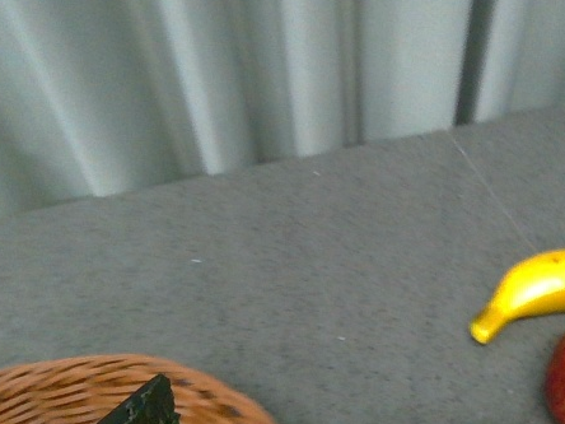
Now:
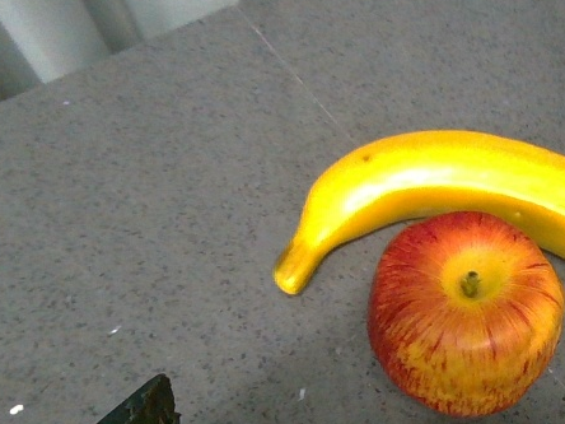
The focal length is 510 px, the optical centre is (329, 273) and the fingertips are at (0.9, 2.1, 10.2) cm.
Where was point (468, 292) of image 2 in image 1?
out of view
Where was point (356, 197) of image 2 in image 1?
[544, 286]
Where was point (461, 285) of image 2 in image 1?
out of view
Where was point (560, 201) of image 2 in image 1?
out of view
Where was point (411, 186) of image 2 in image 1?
out of view
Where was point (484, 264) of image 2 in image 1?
out of view
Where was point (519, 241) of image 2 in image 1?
out of view
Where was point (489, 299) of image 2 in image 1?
out of view
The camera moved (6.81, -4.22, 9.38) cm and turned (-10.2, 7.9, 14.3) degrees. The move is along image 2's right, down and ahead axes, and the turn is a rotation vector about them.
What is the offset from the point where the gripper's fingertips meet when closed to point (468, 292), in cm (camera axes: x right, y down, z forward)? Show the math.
Match in image 1: out of view, so can't triangulate
Depth ≈ 16.8 cm
Right of the camera = (x − centre x) × depth ÷ focal length = (468 − 329) × 16.8 ÷ 510 = 4.6 cm
Down from the camera = (y − centre y) × depth ÷ focal length = (292 − 273) × 16.8 ÷ 510 = 0.6 cm
Offset = (right, down, depth) − fingertips = (4.6, 0.6, 16.8) − (0.9, 2.1, 10.2) = (3.7, -1.5, 6.6) cm
Between the fingers? no
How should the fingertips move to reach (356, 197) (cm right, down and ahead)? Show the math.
Match in image 1: (544, 286)
Lens distortion: small
With the camera's turn undone = (544, 286) rotated by (10.2, -7.9, -14.3) degrees = (455, 153)
Parallax in x = 455 − 356 = 99 px
Pixels from centre = 455 − 329 = 126 px
Depth = (focal length × move right − pixels from centre × move ahead) ÷ parallax = (510 × 6.81 − 126 × 9.38) ÷ 99 = (3473.1 − 1181.88) ÷ 99 = 2291.22 ÷ 99 = 23.1 cm
Right of the camera = (x − centre x) × depth ÷ focal length = (356 − 329) × 23.1 ÷ 510 = 1.2 cm
Down from the camera = (y − centre y) × depth ÷ focal length = (197 − 273) × 23.1 ÷ 510 = -3.4 cm
Offset = (right, down, depth) − fingertips = (1.2, -3.4, 23.1) − (0.9, 2.1, 10.2) = (0.3, -5.5, 12.9) cm
Between the fingers? no
